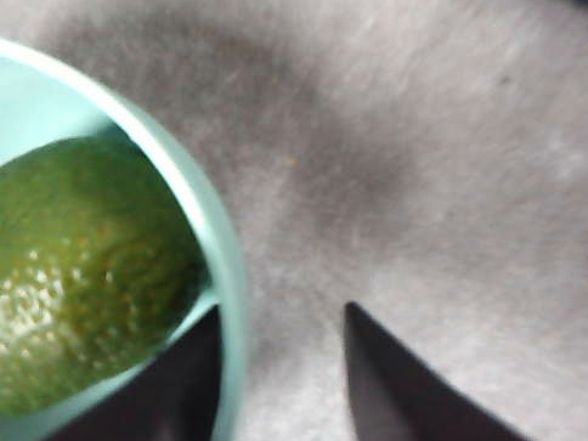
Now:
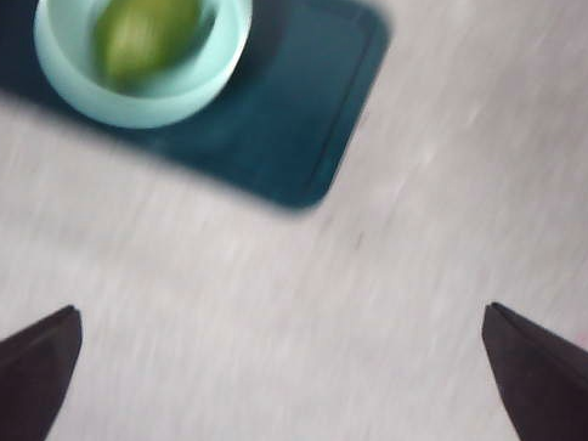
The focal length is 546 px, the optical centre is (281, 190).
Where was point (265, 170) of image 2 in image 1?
out of view
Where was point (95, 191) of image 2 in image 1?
out of view
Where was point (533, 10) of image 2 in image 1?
out of view
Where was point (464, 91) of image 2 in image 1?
out of view
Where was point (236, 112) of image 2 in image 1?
out of view
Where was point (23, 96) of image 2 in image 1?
out of view
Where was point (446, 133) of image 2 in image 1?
out of view
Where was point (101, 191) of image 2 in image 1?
out of view
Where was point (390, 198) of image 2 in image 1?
out of view
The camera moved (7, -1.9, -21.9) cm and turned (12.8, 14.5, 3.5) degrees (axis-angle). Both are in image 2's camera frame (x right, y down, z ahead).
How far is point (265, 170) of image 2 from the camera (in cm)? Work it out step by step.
In image 1: out of view, so can't triangulate
Estimated depth ~ 36.6 cm
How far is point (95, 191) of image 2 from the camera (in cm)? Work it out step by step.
In image 1: out of view, so can't triangulate
Estimated depth ~ 36.5 cm
